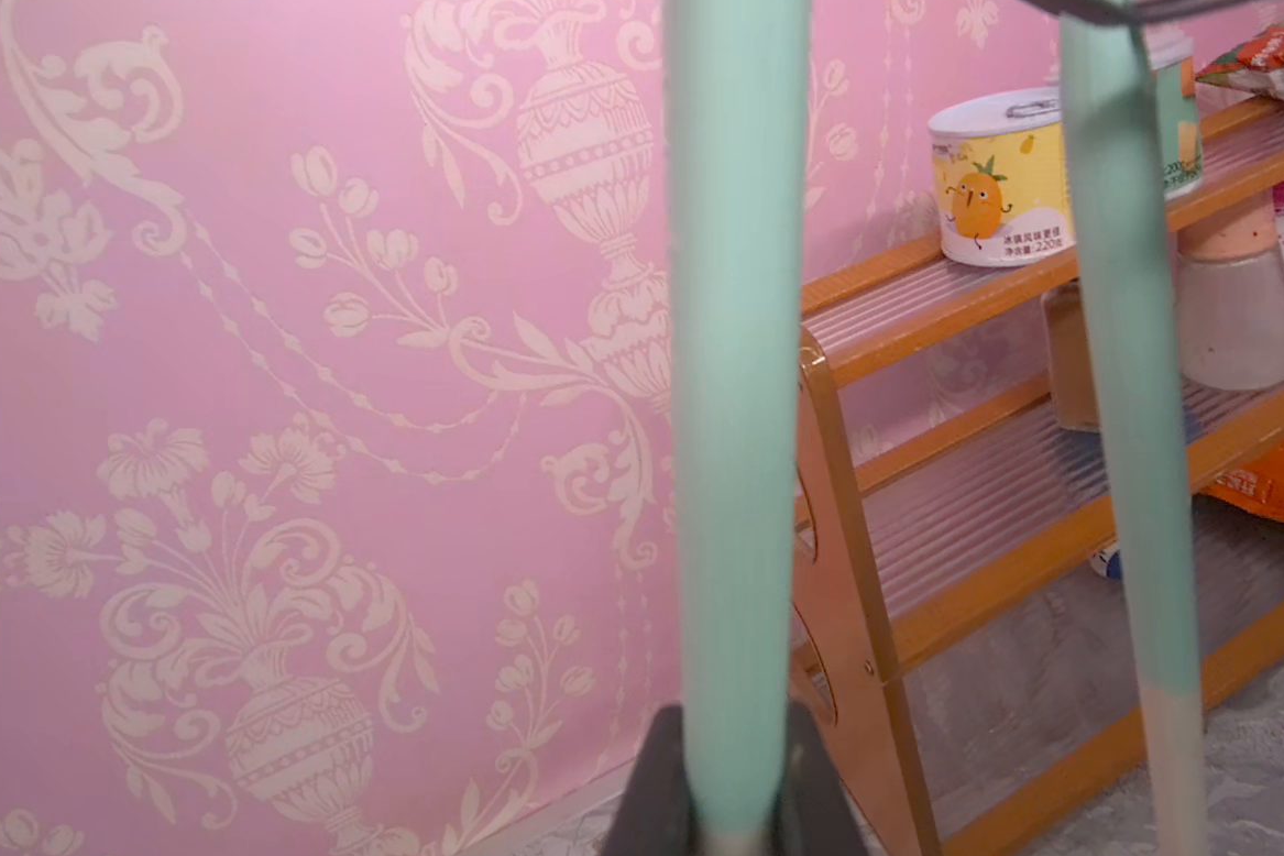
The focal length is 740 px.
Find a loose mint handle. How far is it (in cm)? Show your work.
Pixel: (733, 241)
Opposite edges: (672, 328), (797, 329)
Size in pixels = √((797 − 672)² + (329 − 328)²) = 125 px
Physical size ≈ 1.0 cm
Depth = focal length × physical size ÷ size in pixels = 740 × 1.0 ÷ 125 = 5.9 cm
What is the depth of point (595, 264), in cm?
46.0
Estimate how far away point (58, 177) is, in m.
0.366
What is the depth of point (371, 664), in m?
0.466
